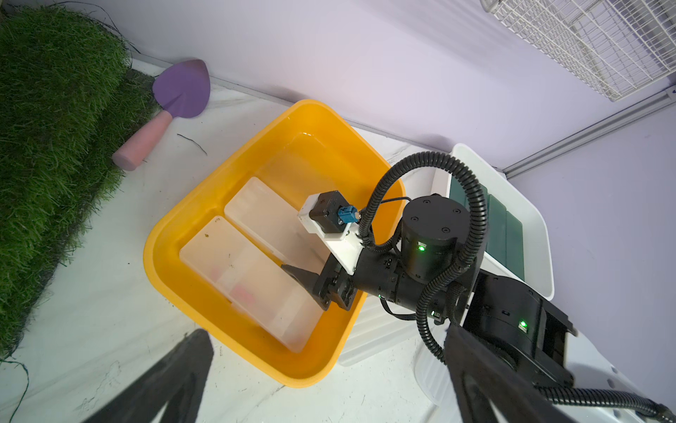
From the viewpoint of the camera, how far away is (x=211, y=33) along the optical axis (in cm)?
37.3

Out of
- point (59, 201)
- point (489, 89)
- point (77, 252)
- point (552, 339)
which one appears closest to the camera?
point (552, 339)

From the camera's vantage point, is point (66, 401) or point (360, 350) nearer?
point (66, 401)

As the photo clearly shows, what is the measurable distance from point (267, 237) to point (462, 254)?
9.79 inches

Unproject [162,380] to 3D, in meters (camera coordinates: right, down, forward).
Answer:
(-0.050, 0.047, 0.069)

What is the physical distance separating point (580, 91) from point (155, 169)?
84.9cm

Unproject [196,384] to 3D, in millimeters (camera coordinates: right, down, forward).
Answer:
(-49, 59, 85)

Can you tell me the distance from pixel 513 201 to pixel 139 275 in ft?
2.671

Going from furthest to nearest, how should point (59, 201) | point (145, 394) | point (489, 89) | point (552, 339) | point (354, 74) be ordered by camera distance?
point (489, 89) > point (354, 74) > point (59, 201) > point (552, 339) > point (145, 394)

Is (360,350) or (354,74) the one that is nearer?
(360,350)

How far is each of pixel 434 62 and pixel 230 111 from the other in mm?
382

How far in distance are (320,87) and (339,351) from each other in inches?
16.99

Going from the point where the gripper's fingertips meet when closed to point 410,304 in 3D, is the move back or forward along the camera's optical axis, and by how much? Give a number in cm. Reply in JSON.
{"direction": "forward", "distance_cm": 15.7}

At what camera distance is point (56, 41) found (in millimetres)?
253

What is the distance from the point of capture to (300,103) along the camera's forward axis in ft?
1.301

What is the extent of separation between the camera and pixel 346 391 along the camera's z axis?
34.2cm

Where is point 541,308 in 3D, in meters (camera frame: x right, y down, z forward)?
(0.190, 0.085, 0.215)

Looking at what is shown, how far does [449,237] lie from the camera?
0.194 metres

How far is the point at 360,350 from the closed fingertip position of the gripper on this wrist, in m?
0.319

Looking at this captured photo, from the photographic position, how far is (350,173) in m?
0.475

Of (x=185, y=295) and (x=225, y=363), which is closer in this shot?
(x=185, y=295)

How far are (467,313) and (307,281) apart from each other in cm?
17.6

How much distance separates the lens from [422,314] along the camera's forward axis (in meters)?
0.223

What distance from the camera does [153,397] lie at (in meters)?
0.065

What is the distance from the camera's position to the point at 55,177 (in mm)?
232

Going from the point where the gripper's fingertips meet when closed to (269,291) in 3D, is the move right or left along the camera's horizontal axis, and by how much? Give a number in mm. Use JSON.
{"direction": "left", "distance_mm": 85}

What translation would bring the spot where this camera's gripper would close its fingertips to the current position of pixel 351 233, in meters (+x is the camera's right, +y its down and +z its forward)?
(0.019, -0.026, 0.152)
